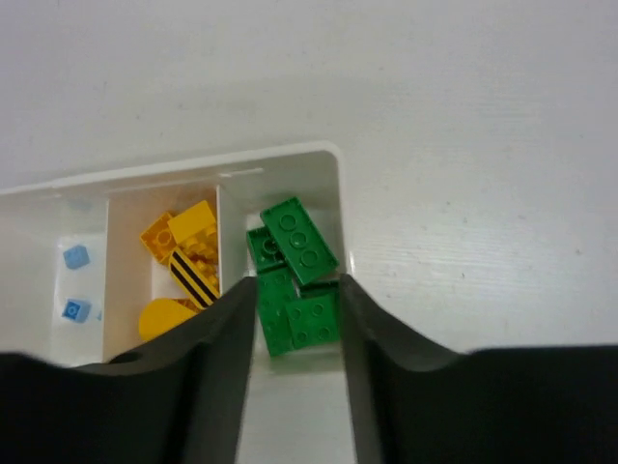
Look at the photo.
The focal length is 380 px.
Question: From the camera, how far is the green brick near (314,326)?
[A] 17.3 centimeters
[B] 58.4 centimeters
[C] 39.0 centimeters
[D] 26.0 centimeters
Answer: D

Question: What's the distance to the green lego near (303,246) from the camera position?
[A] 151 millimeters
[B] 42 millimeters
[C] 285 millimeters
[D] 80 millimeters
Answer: C

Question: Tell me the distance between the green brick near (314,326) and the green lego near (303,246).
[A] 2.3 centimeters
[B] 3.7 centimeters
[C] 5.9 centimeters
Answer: C

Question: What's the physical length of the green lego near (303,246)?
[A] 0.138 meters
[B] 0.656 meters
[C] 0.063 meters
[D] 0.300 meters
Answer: C

